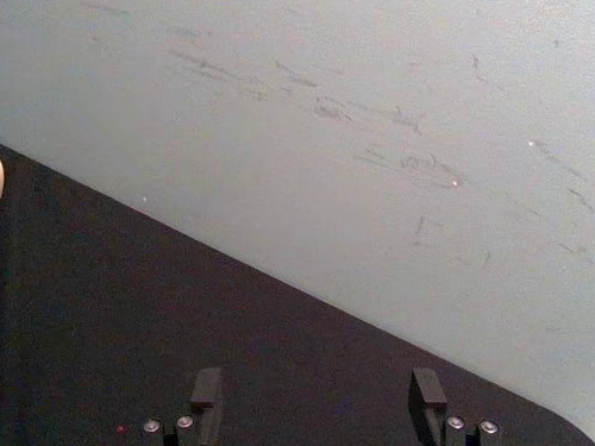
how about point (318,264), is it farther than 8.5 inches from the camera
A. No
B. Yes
B
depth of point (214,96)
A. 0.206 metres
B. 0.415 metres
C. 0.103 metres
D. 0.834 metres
B
